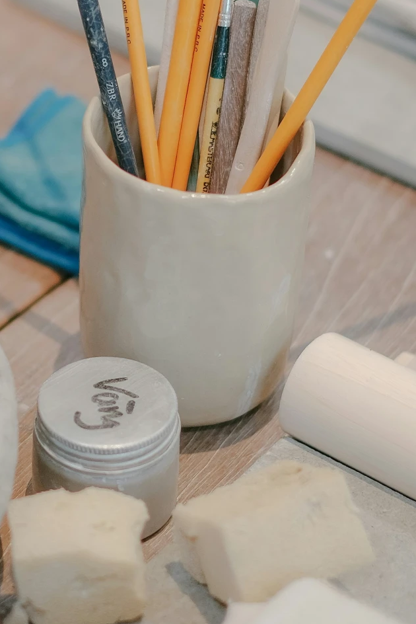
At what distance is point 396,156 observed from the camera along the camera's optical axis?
2.62ft

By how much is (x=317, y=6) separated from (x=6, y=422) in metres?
0.50

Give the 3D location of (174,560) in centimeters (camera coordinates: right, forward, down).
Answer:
(-1, 56, 9)

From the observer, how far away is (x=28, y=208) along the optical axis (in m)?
0.73

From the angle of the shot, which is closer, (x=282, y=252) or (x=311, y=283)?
(x=282, y=252)

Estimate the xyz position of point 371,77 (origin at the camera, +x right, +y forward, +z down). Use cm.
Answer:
(10, 86, -14)

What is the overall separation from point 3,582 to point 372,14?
0.48 m

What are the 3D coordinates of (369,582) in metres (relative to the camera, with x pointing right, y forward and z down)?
(0.06, 0.55, 0.10)

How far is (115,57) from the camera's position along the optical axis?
0.88 metres

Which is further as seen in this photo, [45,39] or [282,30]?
[45,39]

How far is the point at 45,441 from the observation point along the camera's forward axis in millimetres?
547

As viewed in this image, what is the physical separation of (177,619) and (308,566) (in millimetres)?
54

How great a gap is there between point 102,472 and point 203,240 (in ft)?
0.32

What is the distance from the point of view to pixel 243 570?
0.52m

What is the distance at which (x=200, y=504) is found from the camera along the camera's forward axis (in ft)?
1.77

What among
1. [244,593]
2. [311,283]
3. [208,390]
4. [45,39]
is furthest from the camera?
[45,39]

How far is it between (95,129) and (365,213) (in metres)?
0.23

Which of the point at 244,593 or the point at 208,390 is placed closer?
the point at 244,593

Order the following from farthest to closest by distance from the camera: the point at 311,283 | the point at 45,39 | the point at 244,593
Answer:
the point at 45,39 → the point at 311,283 → the point at 244,593

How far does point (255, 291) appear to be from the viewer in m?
0.59

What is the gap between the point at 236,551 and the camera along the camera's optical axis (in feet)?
1.71

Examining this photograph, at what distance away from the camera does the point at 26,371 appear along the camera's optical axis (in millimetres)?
664

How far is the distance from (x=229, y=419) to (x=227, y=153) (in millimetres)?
117
